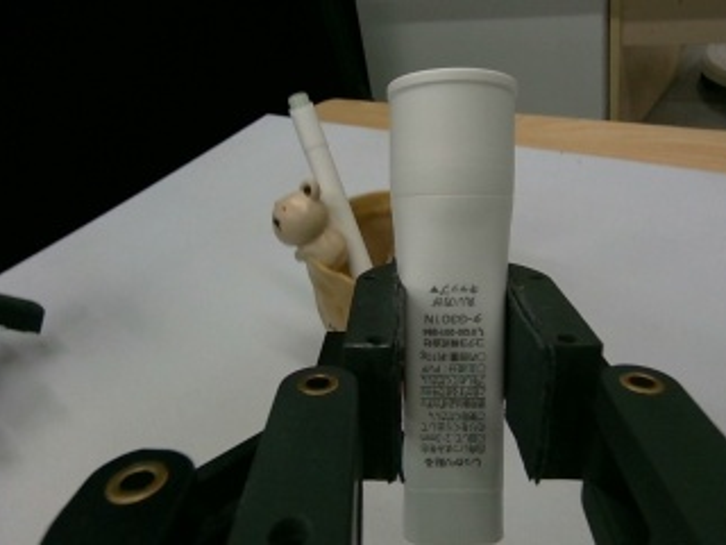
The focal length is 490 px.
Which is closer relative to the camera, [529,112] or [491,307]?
[491,307]

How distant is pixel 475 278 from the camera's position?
0.08 metres

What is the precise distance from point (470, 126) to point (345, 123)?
0.54 meters

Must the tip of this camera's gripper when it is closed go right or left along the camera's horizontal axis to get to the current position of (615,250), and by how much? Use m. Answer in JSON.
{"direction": "right", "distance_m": 0.133}

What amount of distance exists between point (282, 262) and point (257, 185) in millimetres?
149

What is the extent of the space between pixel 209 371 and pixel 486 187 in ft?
0.88

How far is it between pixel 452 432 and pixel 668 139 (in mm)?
412

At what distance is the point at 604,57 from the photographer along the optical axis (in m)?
1.27

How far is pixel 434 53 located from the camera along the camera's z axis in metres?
1.59

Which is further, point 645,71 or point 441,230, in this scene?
point 645,71

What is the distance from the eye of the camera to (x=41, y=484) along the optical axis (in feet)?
0.92

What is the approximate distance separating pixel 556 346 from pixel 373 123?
21.25 inches

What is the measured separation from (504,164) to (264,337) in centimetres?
26.2

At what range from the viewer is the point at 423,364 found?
80mm

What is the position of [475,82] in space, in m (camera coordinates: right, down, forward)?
(0.018, -0.030, 0.075)

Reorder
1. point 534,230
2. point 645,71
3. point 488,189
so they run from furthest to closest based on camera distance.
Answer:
point 645,71, point 534,230, point 488,189

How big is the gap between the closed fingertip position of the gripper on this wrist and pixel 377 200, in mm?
154

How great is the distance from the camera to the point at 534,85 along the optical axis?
1438 mm

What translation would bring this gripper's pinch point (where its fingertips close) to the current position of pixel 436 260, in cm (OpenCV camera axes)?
(-0.7, -0.8, -3.3)

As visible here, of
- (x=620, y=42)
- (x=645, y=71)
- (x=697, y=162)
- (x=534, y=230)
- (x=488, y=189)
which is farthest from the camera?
(x=645, y=71)

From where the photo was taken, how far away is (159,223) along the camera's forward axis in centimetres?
49.5

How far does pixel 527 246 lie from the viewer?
308mm

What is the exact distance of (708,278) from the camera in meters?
0.25

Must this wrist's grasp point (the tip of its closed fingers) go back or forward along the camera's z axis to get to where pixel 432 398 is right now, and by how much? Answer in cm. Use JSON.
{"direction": "back", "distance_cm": 3.0}

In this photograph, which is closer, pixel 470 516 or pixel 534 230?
pixel 470 516

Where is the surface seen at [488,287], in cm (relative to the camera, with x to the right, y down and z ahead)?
(2.1, 0.2, 7.9)

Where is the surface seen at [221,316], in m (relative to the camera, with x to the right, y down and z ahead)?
(-0.096, 0.030, 0.348)
